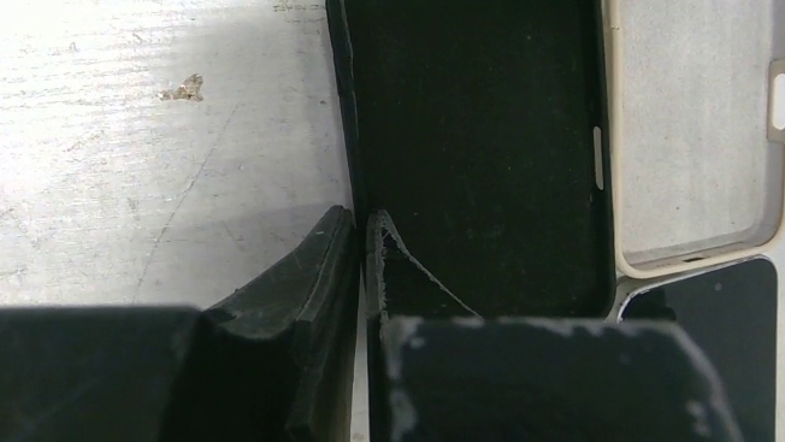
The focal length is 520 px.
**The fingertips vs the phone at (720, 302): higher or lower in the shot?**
higher

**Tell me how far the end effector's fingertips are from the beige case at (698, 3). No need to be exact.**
approximately 5 inches

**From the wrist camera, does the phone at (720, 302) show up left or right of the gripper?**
right

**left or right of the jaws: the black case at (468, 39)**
right

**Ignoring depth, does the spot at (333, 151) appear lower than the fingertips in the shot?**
no

